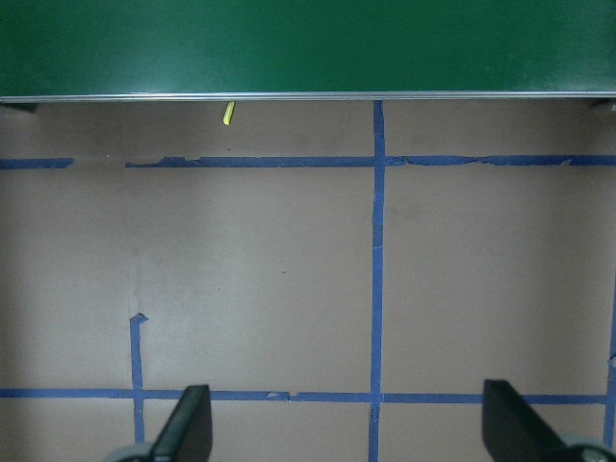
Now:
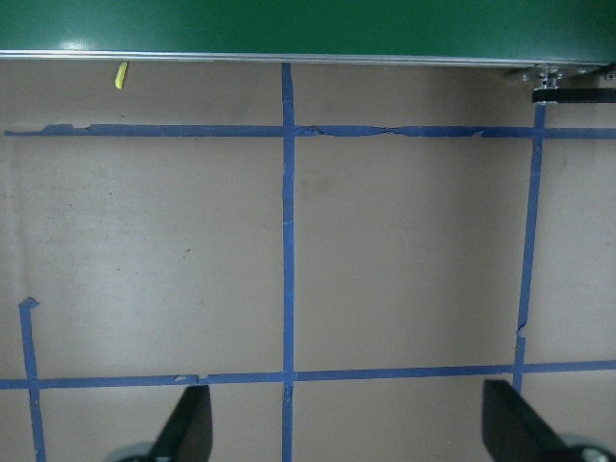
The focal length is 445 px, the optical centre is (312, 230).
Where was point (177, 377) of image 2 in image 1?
[269, 393]
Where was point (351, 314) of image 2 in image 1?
[438, 338]
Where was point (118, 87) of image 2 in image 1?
[226, 123]
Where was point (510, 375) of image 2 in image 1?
[602, 406]
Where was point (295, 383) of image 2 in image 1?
[381, 405]
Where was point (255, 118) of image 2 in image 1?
[348, 150]
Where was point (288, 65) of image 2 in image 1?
[379, 102]
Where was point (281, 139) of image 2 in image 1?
[372, 168]
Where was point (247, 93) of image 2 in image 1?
[342, 127]
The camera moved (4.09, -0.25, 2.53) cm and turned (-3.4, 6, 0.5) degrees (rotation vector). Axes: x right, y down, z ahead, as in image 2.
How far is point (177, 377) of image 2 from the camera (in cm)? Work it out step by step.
In image 1: (269, 393)
Lens distortion: small
Without the rotation = (269, 393) rotated by (3.4, -6, -0.5) degrees = (224, 366)
Disparity in x = 224 - 177 = 47 px
Pixels from centre = 224 - 312 = -88 px
Depth = (focal length × move right - pixels from centre × move ahead) / disparity = (445 × 4.09 - (-88) × 2.53) / 47 = (1820.05 - (-222.64)) / 47 = 2042.69 / 47 = 43.5 cm
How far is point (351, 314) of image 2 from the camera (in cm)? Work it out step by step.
In image 1: (438, 338)
Lens distortion: small
Without the rotation = (438, 338) rotated by (3.4, -6, -0.5) degrees = (388, 307)
Disparity in x = 388 - 351 = 37 px
Pixels from centre = 388 - 312 = 76 px
Depth = (focal length × move right - pixels from centre × move ahead) / disparity = (445 × 4.09 - 76 × 2.53) / 37 = (1820.05 - 192.28) / 37 = 1627.77 / 37 = 44.0 cm
